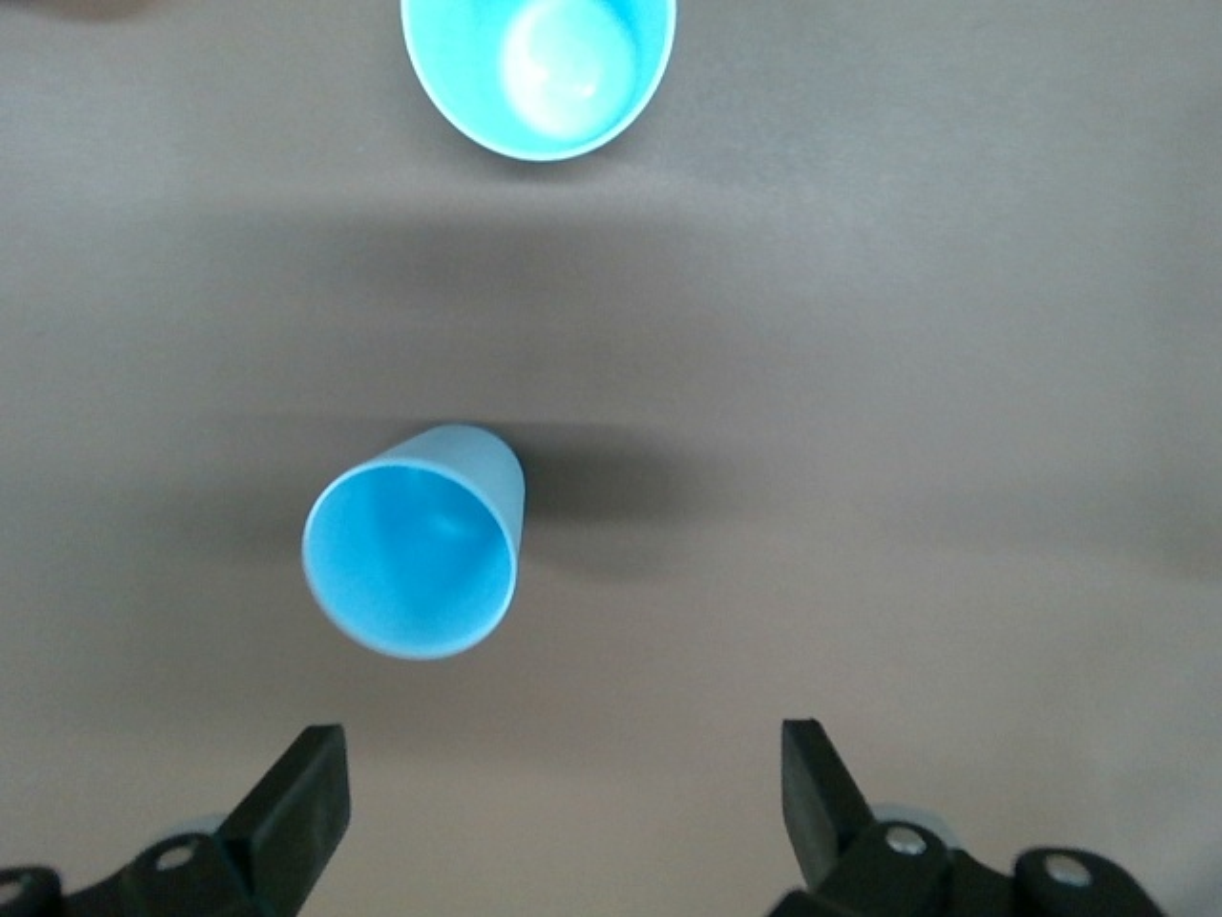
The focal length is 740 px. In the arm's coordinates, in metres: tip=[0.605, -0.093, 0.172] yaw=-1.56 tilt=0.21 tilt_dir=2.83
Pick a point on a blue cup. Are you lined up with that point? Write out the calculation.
Blue cup: pixel (413, 535)
Where the gripper would land: (614, 470)
Offset right in the picture ≈ -0.088 m
Offset up in the picture ≈ -0.025 m
Picture right, in the arm's axes = (cos(yaw), sin(yaw)) = (cos(-1.56), sin(-1.56)) = (0.011, -1.000)
Picture up, in the arm's axes = (-sin(yaw), cos(yaw)) = (1.000, 0.011)
Move = offset right × picture right + offset up × picture up = -0.088 × (0.011, -1.000) + (-0.025) × (1.000, 0.011) = (-0.026, 0.088) m
Target = tip + move = (0.605, -0.093) + (-0.026, 0.088) = (0.579, -0.005) m
Length of the move = √((-0.026)² + 0.088²) = 0.092 m
Lined up (within 0.02 m)? 0.092 ≥ 0.02, so no
